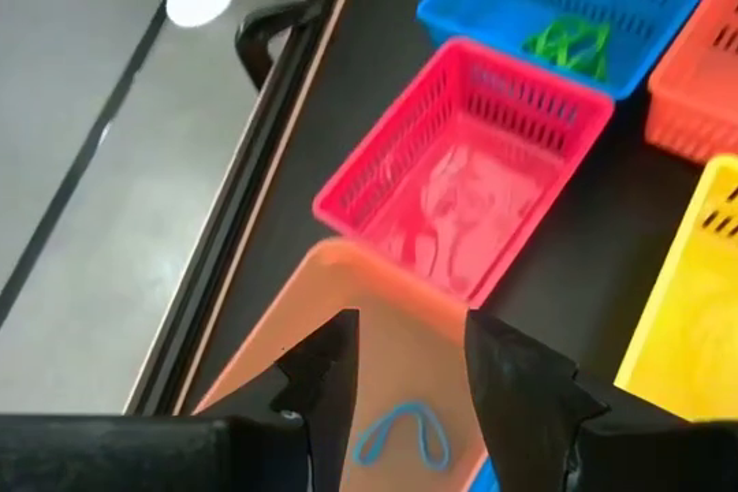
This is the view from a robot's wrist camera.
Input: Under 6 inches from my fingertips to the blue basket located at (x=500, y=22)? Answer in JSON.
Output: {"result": false}
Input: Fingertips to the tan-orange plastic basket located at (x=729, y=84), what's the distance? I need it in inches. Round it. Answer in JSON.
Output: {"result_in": 13}
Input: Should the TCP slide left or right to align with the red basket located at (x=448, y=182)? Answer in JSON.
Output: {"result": "right"}
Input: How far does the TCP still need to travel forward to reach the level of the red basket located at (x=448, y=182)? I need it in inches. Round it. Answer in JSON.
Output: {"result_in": 8}
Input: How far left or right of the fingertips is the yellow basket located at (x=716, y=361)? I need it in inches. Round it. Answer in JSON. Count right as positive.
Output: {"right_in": 7}
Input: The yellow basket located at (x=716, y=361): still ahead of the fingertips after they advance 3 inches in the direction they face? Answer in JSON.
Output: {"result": true}
